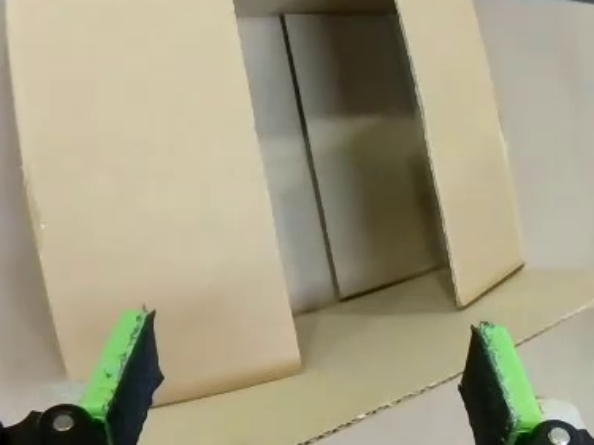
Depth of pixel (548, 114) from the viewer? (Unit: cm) Maybe 70.9 centimetres.
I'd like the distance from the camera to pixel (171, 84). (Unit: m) Roughly 0.316 metres.
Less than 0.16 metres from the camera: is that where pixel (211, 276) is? No.
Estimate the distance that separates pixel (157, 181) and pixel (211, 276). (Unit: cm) It comes to 6.2 centimetres.
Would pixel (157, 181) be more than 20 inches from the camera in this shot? No.
